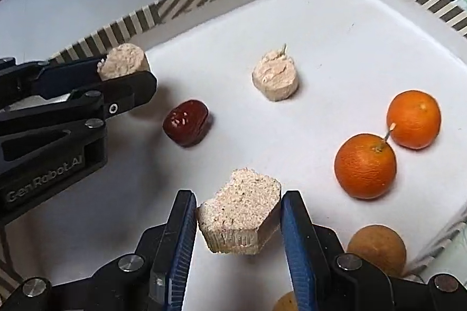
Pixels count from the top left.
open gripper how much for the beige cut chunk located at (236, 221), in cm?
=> 3
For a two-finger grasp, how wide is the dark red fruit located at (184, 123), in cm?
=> 3
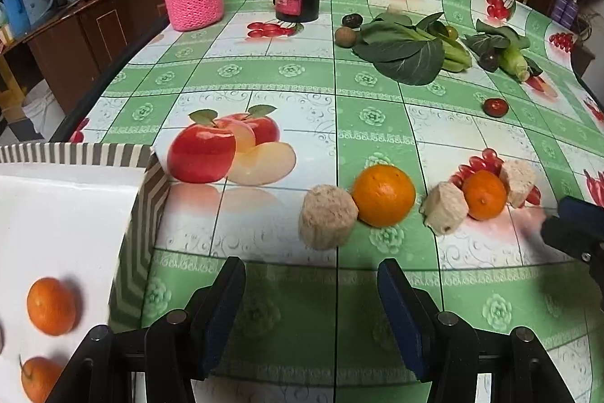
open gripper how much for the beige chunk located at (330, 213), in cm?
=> 3
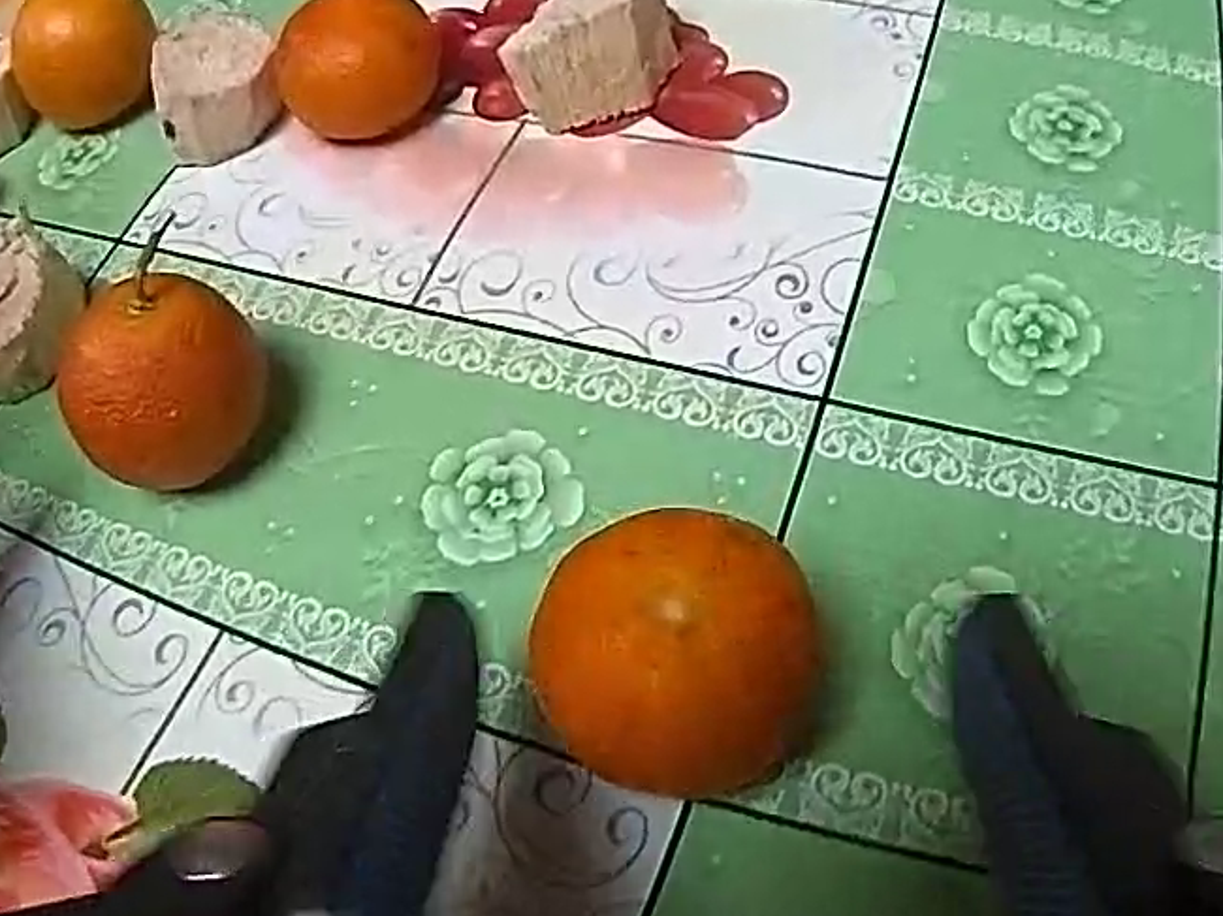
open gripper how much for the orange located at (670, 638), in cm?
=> 3
